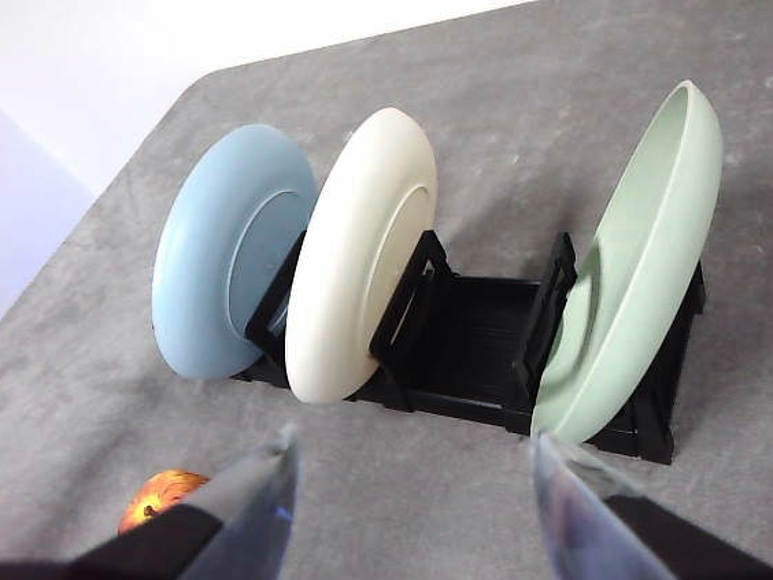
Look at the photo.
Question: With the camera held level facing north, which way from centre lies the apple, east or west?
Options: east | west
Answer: west

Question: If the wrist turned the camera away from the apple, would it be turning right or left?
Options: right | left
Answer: right

